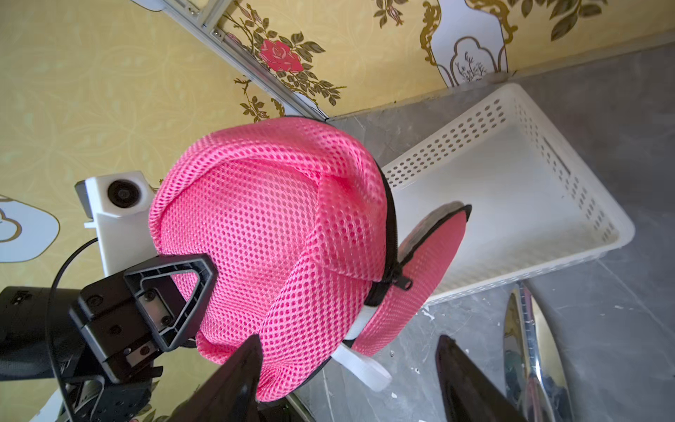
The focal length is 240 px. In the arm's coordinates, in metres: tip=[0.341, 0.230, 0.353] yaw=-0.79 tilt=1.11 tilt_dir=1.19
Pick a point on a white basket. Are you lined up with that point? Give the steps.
White basket: at (500, 161)
Spot straight below the gripper: (504, 351)
Gap right in the picture ≈ 0.069 m
Gap up in the picture ≈ 0.271 m
Picture right, in the arm's axes = (cos(yaw), sin(yaw)) = (cos(-0.79), sin(-0.79)) = (0.704, -0.710)
Picture up, in the arm's axes = (-sin(yaw), cos(yaw)) = (0.710, 0.704)
Move = gap right · picture right + gap up · picture up = 0.069 · (0.704, -0.710) + 0.271 · (0.710, 0.704) = (0.241, 0.142) m
Target = tip + move = (0.341, 0.230) + (0.241, 0.142) = (0.582, 0.372) m
Distance to move = √(0.241² + 0.142²) = 0.280 m
Lined up (within 0.02 m)? 0.280 ≥ 0.02, so no
